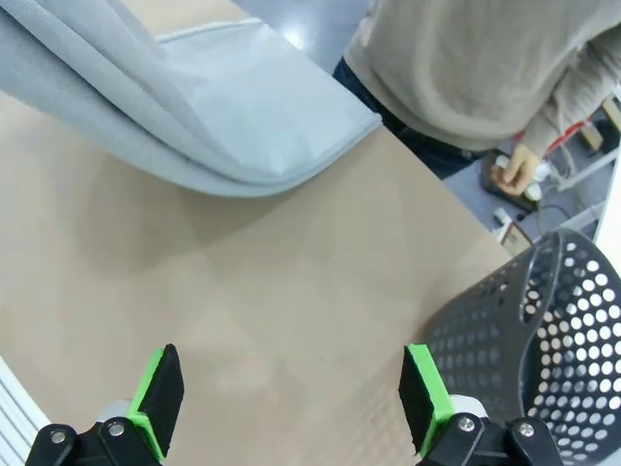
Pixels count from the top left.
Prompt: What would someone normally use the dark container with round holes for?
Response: It is normally used for holding things such as laundry or other household items.

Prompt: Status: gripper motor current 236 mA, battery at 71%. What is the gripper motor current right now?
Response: The gripper motor current is 236 mA.

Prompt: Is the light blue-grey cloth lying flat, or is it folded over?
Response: The cloth is folded over on itself rather than lying flat.

Prompt: Is pixel [479, 202] located more distant from the camera compared to pixel [399, 188]?
Response: Yes.

Prompt: What's the camera depth reading for the basket @ [558, 334]? Answer in a sentence.
Response: As far as I can tell, the basket @ [558, 334] is 0.443 metres from the camera.

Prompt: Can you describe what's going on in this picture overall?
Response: Two black gripper fingers with bright green edges reach in over a tan surface, with a pale blue-grey cloth at the upper left. A dark, perforated basket stands on the right. Behind the surface, a person in a beige top is partly visible, with some clutter nearby.

Prompt: does the camera sit more than 0.3 metres from pixel [437, 222]
Response: Yes.

